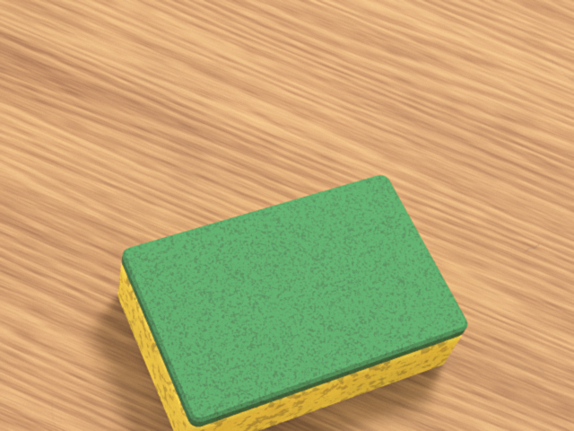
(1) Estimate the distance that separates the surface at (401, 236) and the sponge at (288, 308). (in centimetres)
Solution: The distance is about 5.0 centimeters.
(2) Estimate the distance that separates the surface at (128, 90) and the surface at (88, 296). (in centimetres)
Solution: The distance is about 9.1 centimeters.
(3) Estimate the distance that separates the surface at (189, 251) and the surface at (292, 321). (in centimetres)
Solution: The distance is about 4.1 centimeters.
